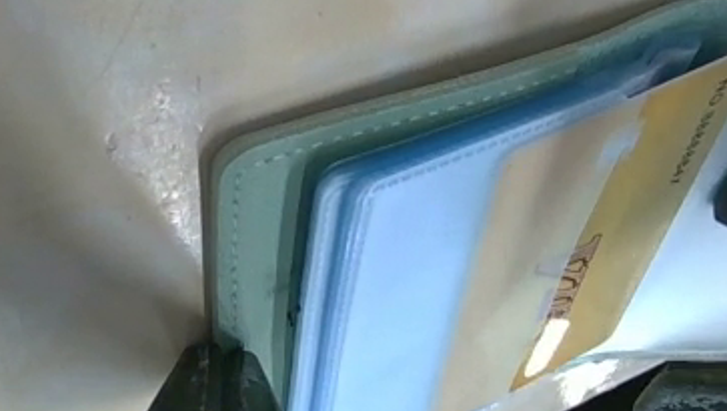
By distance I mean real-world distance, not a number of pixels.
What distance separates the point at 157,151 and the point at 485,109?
5.3 centimetres

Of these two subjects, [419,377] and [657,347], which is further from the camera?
[657,347]

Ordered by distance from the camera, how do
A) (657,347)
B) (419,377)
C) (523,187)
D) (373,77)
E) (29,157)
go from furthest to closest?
(657,347) → (419,377) → (523,187) → (373,77) → (29,157)

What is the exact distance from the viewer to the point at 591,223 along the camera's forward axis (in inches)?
6.65

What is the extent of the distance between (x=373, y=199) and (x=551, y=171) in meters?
0.036

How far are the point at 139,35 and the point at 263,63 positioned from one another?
0.060 feet

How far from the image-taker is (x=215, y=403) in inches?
4.52

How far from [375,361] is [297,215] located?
43 millimetres

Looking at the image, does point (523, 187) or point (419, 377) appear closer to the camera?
point (523, 187)

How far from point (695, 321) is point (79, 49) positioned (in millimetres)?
182

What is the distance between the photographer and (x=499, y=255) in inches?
6.25

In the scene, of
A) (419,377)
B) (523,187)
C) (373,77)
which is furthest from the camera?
(419,377)

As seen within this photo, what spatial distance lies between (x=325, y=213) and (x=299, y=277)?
0.016 meters

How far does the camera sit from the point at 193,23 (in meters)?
0.100

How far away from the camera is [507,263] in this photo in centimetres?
16.2

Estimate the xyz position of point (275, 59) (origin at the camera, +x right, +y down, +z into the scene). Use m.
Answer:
(-0.011, -0.018, 0.111)

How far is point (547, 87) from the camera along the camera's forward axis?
142 millimetres

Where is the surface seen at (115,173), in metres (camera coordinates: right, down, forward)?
(-0.032, -0.004, 0.108)

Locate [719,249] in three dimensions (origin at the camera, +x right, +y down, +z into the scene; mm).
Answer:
(78, 10, 208)

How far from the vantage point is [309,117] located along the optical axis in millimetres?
121

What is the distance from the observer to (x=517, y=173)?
0.144 m

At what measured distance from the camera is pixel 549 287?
17.7cm

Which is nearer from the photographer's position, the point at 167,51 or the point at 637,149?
the point at 167,51
